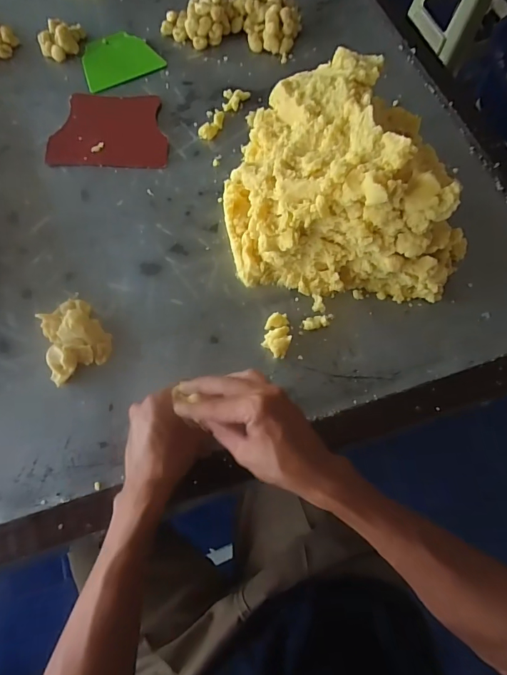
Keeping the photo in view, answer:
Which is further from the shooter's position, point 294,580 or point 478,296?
point 478,296

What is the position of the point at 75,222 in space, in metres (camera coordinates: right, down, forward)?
(-0.241, -0.155, 0.534)

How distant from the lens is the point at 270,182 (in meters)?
0.456

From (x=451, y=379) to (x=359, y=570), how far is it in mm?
243

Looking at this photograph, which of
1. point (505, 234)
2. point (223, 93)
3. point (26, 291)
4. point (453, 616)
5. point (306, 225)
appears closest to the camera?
point (453, 616)

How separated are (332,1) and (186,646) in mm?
960

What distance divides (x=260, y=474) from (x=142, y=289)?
0.912 feet

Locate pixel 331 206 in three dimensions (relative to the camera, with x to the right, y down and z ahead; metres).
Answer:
(0.082, -0.138, 0.431)

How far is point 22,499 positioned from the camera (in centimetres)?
40.3

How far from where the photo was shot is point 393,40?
68.0 centimetres

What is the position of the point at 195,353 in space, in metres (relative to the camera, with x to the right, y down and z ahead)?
(-0.070, 0.019, 0.472)

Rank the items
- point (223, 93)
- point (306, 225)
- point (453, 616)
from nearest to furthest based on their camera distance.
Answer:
1. point (453, 616)
2. point (306, 225)
3. point (223, 93)

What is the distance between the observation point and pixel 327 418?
0.447 m

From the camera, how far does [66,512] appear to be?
15.57 inches

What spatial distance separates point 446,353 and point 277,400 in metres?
0.258

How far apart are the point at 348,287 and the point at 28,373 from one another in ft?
1.316

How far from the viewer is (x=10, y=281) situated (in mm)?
498

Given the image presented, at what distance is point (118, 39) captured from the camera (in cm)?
65.4

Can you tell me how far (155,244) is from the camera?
0.523 meters

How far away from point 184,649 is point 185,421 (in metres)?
0.273

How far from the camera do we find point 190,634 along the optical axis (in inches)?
17.77

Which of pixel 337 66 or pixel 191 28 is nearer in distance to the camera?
pixel 337 66

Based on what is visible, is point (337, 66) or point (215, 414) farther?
point (337, 66)
